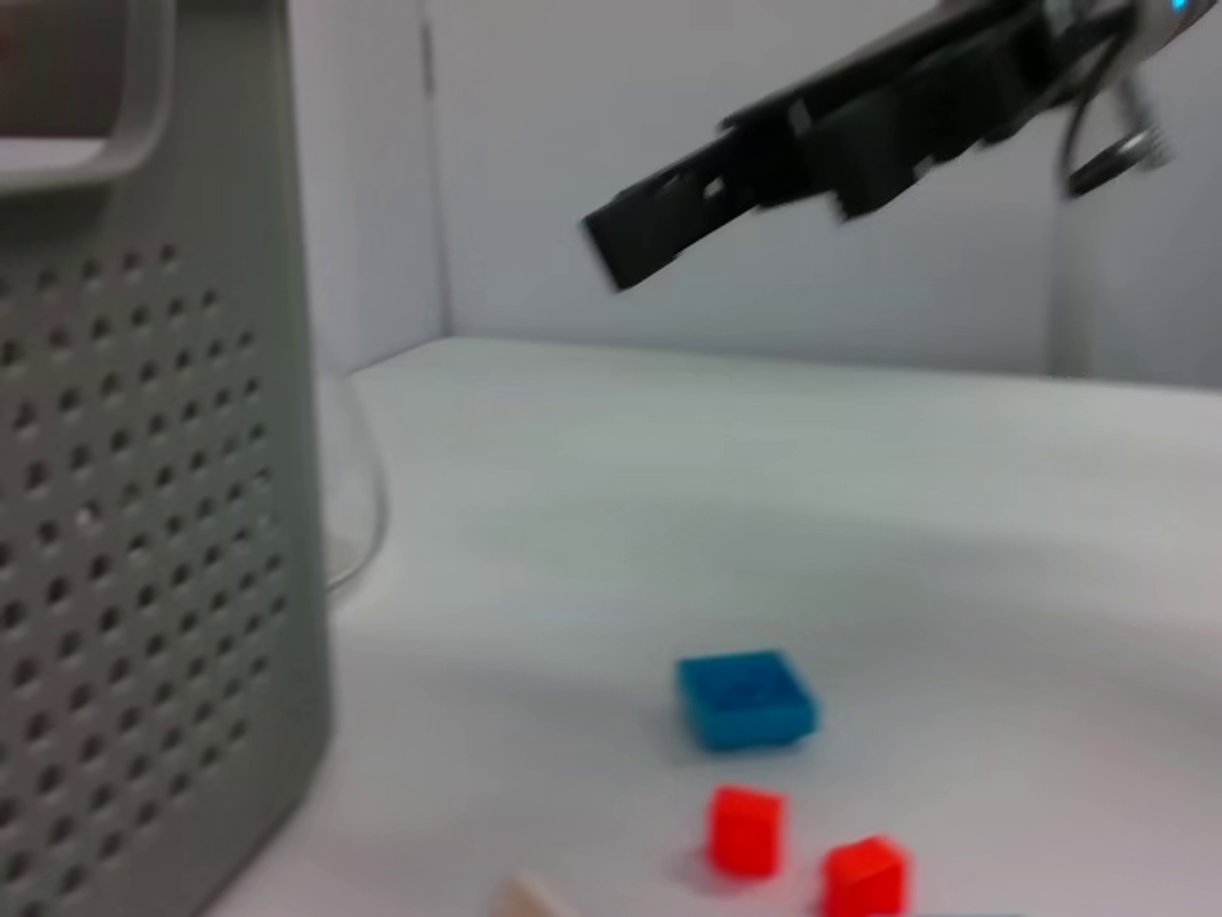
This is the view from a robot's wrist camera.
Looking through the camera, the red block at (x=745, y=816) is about 0.26 m away.
